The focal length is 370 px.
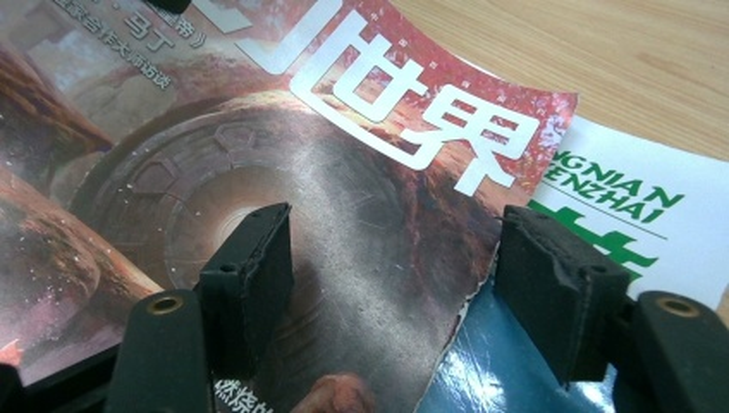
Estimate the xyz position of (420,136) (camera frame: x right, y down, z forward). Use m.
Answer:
(0.018, -0.022, 0.114)

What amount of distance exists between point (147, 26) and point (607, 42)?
20.3cm

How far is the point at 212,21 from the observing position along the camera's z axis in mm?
124

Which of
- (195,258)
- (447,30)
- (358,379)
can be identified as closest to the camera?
(358,379)

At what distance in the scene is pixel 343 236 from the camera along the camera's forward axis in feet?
0.318

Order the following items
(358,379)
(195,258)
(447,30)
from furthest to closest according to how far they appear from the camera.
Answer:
1. (447,30)
2. (195,258)
3. (358,379)

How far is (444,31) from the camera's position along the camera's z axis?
20.0cm

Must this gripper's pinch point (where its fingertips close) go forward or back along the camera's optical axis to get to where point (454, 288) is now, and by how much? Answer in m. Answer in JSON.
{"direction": "back", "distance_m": 0.024}

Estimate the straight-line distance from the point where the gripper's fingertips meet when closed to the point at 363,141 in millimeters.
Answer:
30

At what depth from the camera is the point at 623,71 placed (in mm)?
172

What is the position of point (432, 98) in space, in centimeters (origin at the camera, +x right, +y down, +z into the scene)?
(2.3, -3.6, 12.4)

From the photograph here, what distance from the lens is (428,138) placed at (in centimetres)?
11.3

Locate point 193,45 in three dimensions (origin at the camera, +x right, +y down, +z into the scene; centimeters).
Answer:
(-5.5, -5.3, 12.1)

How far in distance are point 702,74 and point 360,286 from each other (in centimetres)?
18.9

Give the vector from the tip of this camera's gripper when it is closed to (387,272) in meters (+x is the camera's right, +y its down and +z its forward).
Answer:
(-0.003, 0.008, -0.021)

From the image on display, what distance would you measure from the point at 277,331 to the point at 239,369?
0.062ft

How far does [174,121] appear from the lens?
11.6 centimetres

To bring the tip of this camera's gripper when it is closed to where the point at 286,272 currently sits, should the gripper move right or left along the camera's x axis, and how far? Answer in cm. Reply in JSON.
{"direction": "left", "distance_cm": 2.7}

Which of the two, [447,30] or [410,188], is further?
[447,30]

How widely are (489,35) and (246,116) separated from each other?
0.464 feet

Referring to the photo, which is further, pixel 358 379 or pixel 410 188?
pixel 410 188

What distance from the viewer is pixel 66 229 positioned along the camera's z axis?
0.098m

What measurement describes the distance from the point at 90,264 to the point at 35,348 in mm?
21

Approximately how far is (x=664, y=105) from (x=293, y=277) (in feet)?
0.570

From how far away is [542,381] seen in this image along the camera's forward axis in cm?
7.9

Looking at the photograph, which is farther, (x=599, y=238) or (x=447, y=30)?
(x=447, y=30)

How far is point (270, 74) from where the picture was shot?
0.418 feet
